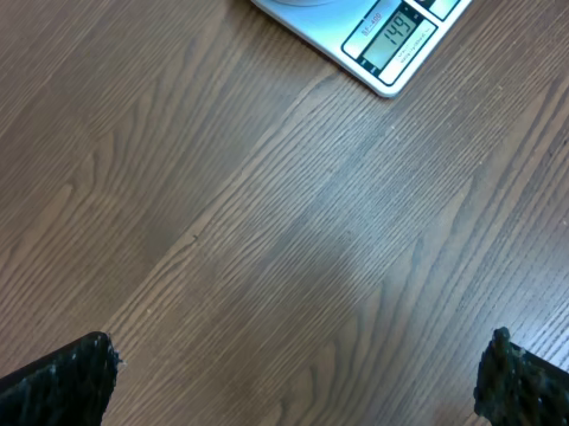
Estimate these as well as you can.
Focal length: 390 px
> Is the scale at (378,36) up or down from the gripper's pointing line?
up
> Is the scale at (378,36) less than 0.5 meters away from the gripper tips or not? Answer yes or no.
yes
